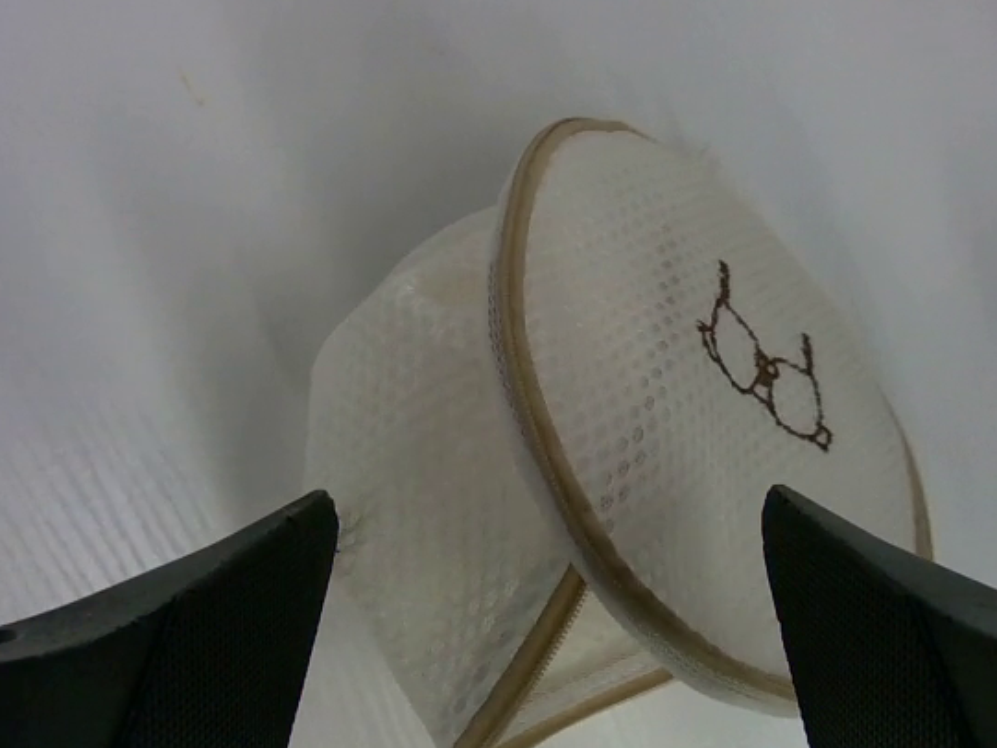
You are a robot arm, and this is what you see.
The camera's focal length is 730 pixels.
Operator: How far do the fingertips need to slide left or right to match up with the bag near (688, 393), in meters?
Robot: I'd say 0.033 meters right.
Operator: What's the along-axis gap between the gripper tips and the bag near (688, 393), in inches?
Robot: Around 1.1 inches to go.
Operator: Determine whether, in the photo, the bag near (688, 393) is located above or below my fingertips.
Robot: In the photo, the bag near (688, 393) is above the fingertips.
